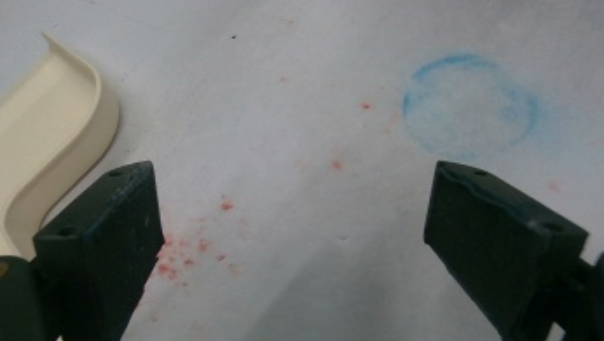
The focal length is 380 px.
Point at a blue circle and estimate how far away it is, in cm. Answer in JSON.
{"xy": [470, 107], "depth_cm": 14.0}
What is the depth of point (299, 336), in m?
0.122
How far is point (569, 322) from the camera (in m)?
0.065
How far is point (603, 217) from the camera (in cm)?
11.3
